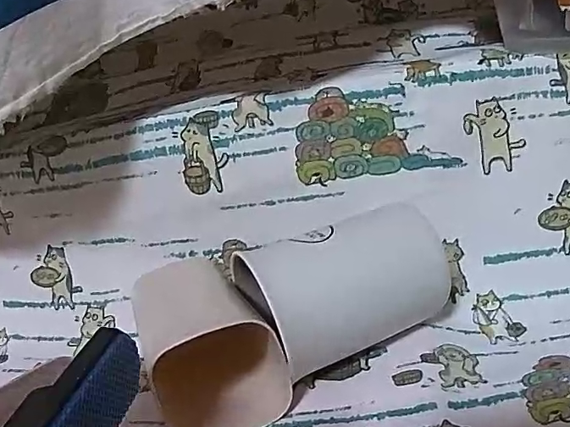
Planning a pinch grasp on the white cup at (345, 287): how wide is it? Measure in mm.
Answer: I'd estimate 71 millimeters.
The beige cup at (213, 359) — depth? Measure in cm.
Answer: Around 29 centimeters.
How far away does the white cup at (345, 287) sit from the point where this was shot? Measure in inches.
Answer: 11 inches from the camera.
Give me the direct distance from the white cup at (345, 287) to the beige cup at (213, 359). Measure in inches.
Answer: ~4 inches
